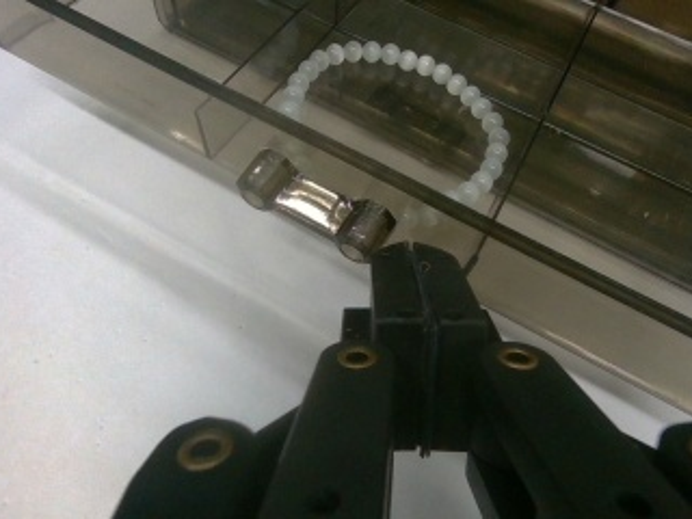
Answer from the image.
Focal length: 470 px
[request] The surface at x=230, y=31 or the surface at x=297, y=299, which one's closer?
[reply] The surface at x=297, y=299.
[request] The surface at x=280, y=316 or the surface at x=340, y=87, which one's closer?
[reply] The surface at x=280, y=316.
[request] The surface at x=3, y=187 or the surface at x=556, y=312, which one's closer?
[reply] The surface at x=556, y=312.
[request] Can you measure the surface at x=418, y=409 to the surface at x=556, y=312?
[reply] 35 mm.
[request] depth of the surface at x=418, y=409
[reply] 79 mm.
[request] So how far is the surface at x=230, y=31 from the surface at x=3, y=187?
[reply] 96 mm.
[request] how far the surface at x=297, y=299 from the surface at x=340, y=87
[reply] 84 mm.
